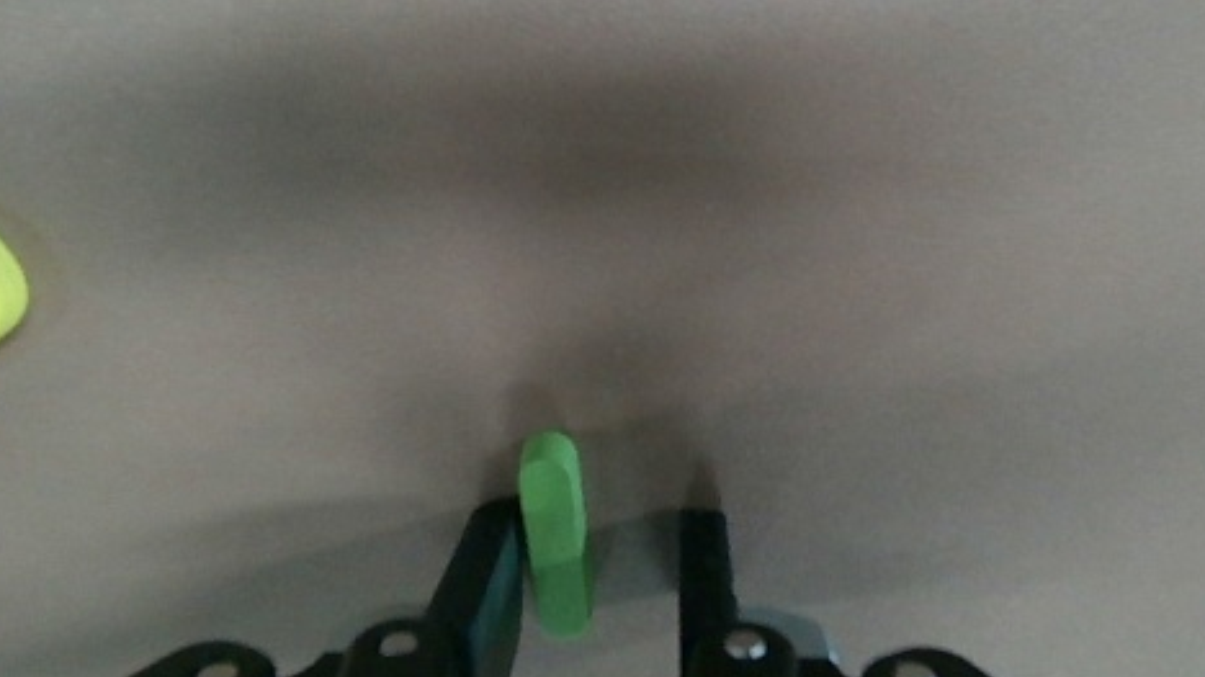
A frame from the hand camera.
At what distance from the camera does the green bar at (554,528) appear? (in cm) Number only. 14.8
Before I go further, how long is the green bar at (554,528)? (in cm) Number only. 3.3
